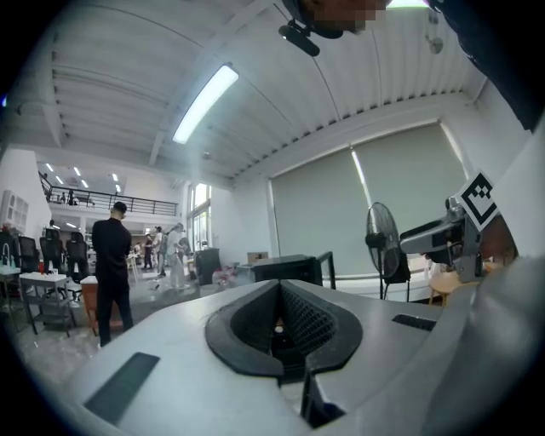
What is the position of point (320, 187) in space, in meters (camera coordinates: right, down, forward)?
(0.788, -0.534, 2.221)

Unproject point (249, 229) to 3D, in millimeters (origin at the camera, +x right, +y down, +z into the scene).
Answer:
(-623, 273, 2857)

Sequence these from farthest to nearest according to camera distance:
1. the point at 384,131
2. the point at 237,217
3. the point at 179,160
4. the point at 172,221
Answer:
the point at 172,221, the point at 237,217, the point at 179,160, the point at 384,131

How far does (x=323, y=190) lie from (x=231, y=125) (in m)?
1.839

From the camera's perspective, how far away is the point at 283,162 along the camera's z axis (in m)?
2.408

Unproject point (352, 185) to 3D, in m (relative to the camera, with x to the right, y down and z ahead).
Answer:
(1.247, -0.528, 1.904)

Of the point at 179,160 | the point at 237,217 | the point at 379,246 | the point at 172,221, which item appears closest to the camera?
the point at 379,246

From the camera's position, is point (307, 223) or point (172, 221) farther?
point (172, 221)

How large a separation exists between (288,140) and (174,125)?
189.0 cm

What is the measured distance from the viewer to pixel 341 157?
201.5 cm

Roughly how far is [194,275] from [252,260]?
1841 millimetres

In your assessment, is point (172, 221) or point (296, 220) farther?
point (172, 221)

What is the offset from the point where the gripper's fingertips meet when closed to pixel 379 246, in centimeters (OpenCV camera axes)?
(110.1, 26.2, 105.4)

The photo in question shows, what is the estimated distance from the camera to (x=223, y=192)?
3574 millimetres

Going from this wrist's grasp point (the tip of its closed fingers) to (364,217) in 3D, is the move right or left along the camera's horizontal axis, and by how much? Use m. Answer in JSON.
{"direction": "right", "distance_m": 1.365}

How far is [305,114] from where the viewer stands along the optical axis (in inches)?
63.07

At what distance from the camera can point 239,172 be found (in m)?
3.063

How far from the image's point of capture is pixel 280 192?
270.9cm

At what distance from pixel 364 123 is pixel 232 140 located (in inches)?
85.96

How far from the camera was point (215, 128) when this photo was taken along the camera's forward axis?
1620mm

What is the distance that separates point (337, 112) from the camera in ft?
5.120

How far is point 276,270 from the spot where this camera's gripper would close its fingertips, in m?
0.717

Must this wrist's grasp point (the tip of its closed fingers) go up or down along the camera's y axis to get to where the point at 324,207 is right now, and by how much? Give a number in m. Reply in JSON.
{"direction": "up", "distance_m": 0.229}

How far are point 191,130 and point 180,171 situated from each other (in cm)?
136.5

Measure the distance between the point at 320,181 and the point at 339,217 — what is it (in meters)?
0.724

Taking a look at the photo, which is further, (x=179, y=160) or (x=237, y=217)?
(x=237, y=217)

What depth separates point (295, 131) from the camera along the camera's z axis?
6.397 feet
